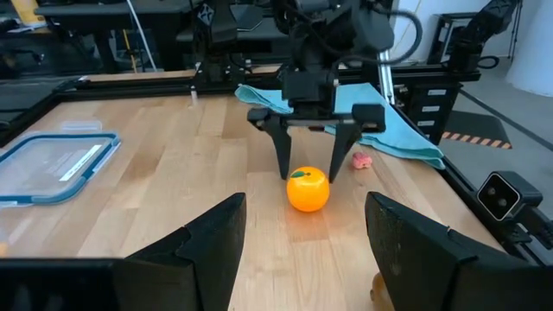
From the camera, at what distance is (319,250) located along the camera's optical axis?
30.5cm

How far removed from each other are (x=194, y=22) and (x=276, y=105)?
0.257 metres

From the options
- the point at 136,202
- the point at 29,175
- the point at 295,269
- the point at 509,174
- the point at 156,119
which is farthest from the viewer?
the point at 156,119

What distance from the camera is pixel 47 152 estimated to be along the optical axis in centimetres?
45.9

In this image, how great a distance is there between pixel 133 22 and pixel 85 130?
0.511 m

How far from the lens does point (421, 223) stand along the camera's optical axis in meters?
0.077

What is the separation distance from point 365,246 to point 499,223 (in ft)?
0.517

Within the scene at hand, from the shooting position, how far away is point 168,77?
0.695 m

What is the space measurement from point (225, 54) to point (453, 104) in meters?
0.574

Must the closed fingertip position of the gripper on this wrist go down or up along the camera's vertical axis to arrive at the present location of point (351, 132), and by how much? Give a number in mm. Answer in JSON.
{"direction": "up", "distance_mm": 51}

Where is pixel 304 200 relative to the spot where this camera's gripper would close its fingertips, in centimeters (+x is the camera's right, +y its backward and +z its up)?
(2.0, -22.2, -3.1)

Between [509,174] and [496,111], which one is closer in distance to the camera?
[509,174]

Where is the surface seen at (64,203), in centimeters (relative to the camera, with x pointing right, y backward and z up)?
(-28.8, -37.1, -6.1)

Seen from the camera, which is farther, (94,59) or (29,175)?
(94,59)

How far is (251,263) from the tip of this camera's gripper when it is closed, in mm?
210

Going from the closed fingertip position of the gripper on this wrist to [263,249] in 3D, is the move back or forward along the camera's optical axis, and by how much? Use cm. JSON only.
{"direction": "forward", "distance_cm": 19.9}

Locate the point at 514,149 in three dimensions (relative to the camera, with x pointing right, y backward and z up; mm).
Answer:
(1620, -1904, 63)

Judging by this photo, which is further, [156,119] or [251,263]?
[156,119]

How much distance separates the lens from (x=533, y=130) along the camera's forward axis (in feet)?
6.909

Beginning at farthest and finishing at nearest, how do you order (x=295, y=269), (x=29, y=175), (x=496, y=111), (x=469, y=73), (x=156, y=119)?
(x=496, y=111) > (x=469, y=73) > (x=156, y=119) > (x=29, y=175) > (x=295, y=269)

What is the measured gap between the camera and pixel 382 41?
13.01 inches

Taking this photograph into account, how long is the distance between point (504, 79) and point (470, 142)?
1612 mm

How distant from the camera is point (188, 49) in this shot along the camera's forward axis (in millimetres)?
906

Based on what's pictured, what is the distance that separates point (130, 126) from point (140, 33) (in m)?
0.490

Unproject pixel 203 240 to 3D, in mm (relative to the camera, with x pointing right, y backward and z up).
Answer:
(-18, -67, -20)

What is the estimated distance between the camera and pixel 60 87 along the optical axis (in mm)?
653

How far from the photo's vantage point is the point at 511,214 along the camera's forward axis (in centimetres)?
30.4
